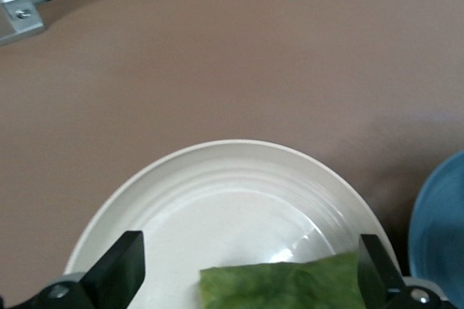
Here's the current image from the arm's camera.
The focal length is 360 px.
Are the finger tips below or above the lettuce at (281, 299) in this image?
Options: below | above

above

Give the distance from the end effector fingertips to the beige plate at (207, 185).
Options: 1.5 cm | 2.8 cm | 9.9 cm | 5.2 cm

9.9 cm

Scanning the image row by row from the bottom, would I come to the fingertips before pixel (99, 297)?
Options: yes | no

no

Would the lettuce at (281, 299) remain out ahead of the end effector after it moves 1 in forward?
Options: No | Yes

Yes

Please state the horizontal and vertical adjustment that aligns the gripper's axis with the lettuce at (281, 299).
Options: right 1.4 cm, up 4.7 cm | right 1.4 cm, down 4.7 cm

right 1.4 cm, down 4.7 cm

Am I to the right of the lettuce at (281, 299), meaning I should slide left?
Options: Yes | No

No

